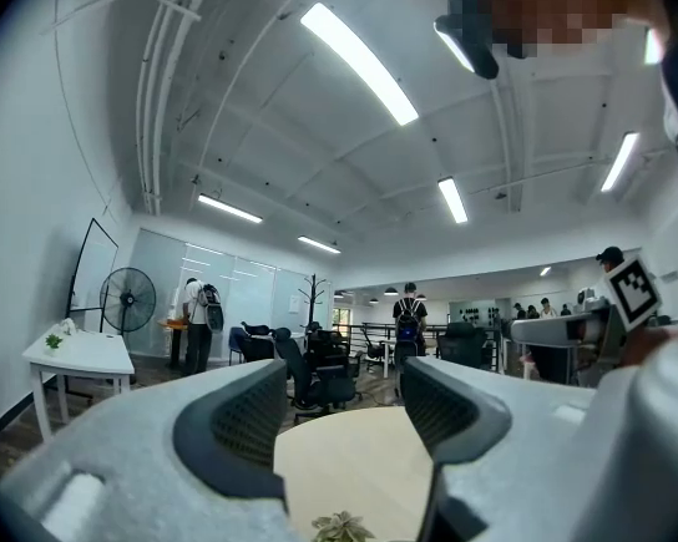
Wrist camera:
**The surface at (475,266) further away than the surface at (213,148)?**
yes

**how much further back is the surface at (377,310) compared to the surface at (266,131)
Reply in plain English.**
From the viewpoint, the surface at (377,310) is farther than the surface at (266,131) by approximately 3.18 m.

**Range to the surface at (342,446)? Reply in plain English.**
The picture puts the surface at (342,446) at a depth of 0.47 m.

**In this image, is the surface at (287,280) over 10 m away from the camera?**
no

